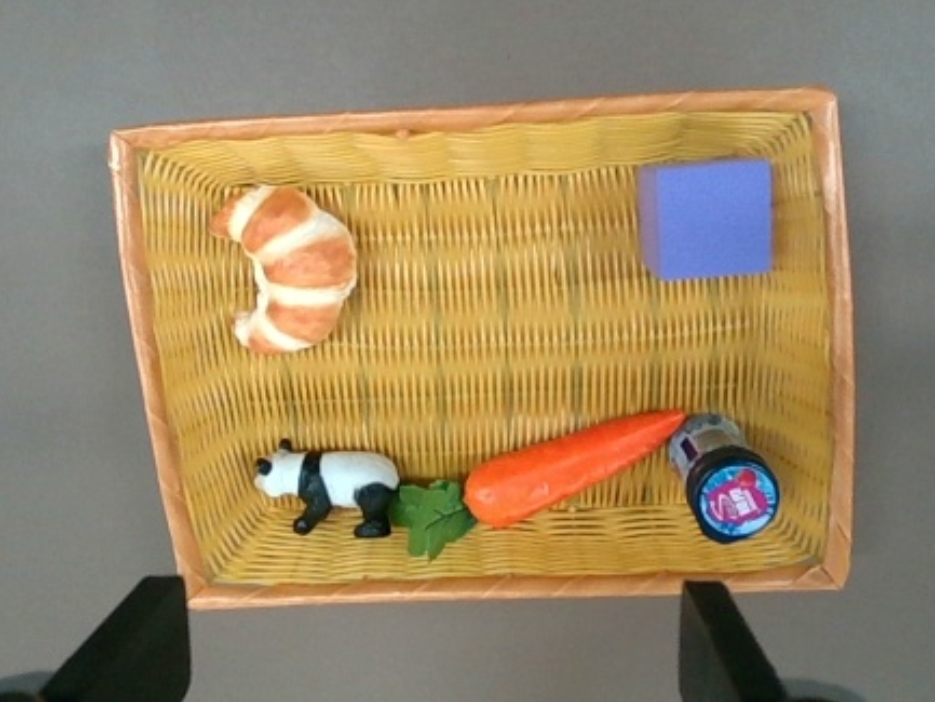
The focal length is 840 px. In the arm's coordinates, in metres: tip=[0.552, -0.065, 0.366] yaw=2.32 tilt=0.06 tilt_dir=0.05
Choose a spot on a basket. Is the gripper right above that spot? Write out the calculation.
Basket: at (506, 325)
Where the gripper would land: (491, 336)
Gap right in the image ~ 0.010 m
Gap up in the image ~ 0.007 m
Image right, in the arm's axes = (cos(yaw), sin(yaw)) = (cos(2.32), sin(2.32)) = (-0.681, 0.732)
Image up, in the arm's axes = (-sin(yaw), cos(yaw)) = (-0.732, -0.681)
Move = gap right * image right + gap up * image up = 0.010 * (-0.681, 0.732) + 0.007 * (-0.732, -0.681) = (-0.012, 0.003) m
Target = tip + move = (0.552, -0.065) + (-0.012, 0.003) = (0.540, -0.062) m
Length of the move = sqrt((-0.012)**2 + 0.003**2) = 0.012 m
Lined up (within 0.02 m)? 0.012 < 0.02, so yes
